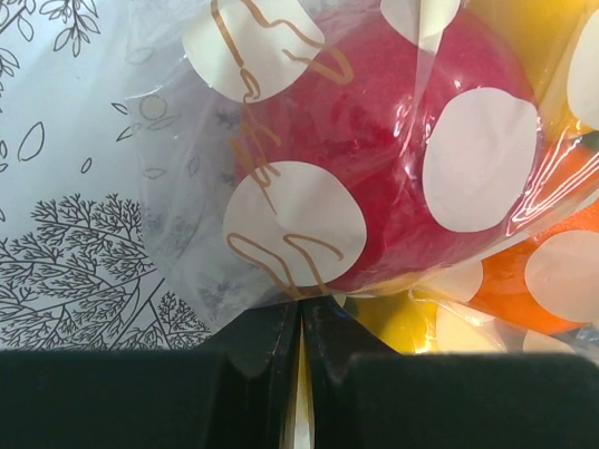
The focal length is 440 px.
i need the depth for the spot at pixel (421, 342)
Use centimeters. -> 11.8 cm
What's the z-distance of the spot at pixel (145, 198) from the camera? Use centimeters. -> 13.3 cm
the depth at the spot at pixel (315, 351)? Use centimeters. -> 7.9 cm
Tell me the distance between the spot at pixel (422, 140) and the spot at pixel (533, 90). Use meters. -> 0.028 m
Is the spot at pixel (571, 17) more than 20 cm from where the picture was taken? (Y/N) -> N
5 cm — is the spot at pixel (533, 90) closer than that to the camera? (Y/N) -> N
